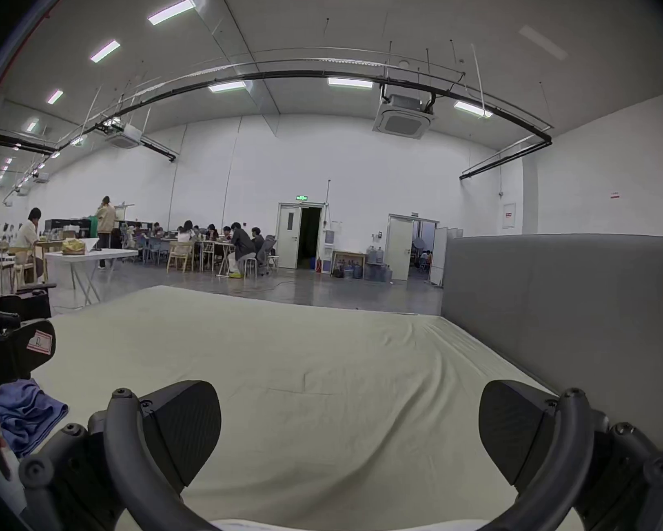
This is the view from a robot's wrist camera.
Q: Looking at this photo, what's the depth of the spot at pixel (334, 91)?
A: 219.6 inches
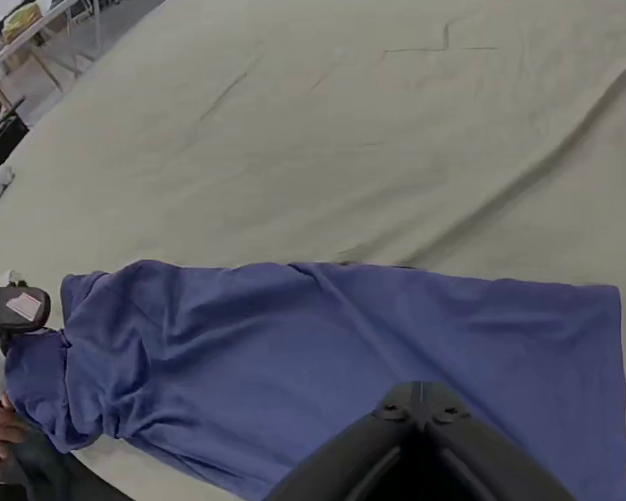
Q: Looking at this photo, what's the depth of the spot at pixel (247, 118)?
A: 20.0 inches
